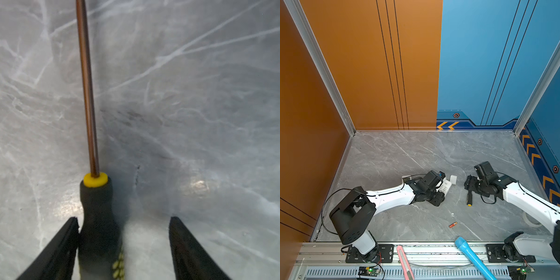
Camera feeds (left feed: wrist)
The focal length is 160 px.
Input: How far are the pincers' tips from the black-and-yellow screwdriver at pixel (98,218)?
A. 2 cm B. 3 cm C. 4 cm D. 6 cm
Output: A
